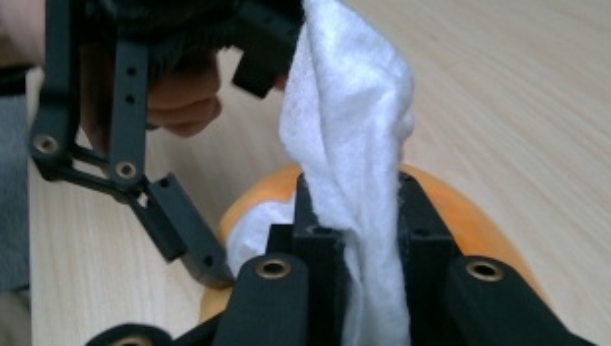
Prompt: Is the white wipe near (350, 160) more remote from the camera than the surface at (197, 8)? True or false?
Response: false

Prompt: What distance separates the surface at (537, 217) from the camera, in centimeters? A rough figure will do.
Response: about 25 cm

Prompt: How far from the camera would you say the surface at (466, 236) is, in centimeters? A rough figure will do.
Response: about 11 cm

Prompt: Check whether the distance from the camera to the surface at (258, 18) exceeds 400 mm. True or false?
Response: false

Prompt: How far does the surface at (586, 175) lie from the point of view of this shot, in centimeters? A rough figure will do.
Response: about 27 cm

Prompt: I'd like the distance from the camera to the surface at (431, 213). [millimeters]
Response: about 82 mm

